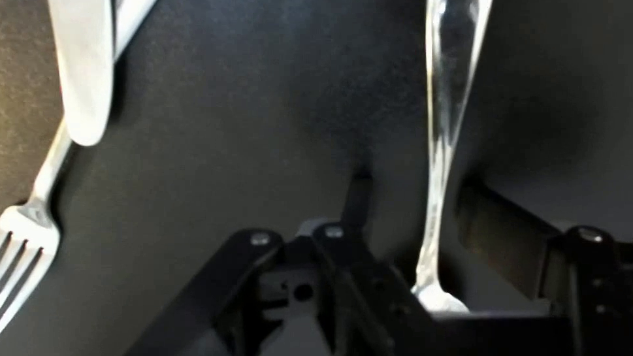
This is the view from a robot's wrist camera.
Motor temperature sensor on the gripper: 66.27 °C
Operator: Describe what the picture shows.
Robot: A black robotic gripper reaches around a shiny metal utensil on the right, while a fork and a knife-like piece of cutlery lie crossed on the left.
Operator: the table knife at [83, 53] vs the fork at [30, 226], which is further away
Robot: The fork.
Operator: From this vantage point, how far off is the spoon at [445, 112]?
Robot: 14.8 centimeters.
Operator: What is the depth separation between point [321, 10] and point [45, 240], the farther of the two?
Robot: 6.0 centimeters.
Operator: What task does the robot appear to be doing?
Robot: Picking up or placing cutlery
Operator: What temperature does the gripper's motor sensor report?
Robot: The gripper's motor sensor reports 66.27 °C.
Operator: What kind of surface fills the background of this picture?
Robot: A dark, nearly black flat surface
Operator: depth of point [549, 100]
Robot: 14.3 centimeters.
